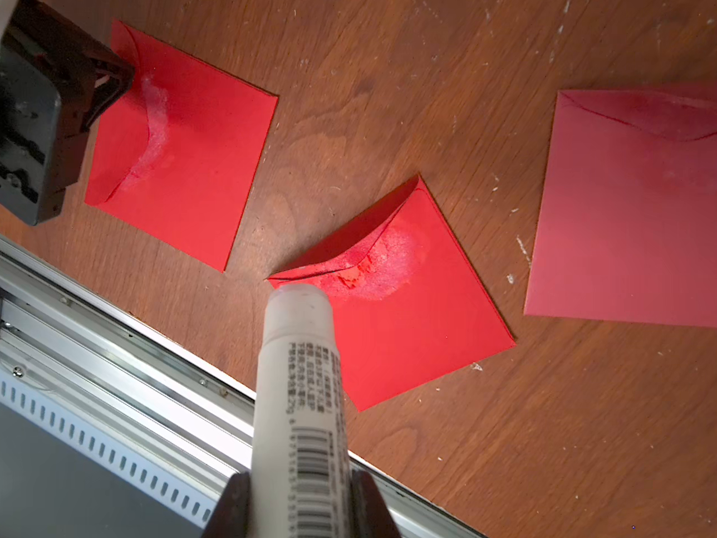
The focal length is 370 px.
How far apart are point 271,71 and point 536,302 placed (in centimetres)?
18.9

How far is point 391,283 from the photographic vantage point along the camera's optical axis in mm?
229

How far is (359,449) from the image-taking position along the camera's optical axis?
268mm

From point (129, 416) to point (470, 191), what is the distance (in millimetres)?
302

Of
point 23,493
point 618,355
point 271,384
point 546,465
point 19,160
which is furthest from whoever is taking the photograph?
point 23,493

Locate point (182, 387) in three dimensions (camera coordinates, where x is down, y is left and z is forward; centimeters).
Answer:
(8.7, 13.9, 27.5)

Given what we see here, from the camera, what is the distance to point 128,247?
24.7 centimetres

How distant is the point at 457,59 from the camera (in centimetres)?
19.5

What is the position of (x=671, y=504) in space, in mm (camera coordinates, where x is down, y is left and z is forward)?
(133, -184, 248)

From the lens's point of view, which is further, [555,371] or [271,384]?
[555,371]

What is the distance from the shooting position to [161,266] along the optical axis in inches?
9.75

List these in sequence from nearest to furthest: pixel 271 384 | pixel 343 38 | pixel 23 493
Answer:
pixel 271 384, pixel 343 38, pixel 23 493

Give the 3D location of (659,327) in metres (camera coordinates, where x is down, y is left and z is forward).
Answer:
(0.029, -0.155, 0.219)

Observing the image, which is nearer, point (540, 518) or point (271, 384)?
point (271, 384)

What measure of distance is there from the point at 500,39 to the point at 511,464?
23.1 cm

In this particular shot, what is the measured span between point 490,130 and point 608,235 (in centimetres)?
7.8

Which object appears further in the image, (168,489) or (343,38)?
(168,489)

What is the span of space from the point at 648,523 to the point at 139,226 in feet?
1.221

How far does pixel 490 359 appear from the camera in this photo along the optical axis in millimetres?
237

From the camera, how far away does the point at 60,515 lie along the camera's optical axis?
33.4 cm

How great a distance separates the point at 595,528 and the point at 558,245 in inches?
7.11

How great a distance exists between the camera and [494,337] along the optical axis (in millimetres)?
231

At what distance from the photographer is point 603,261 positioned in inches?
8.38
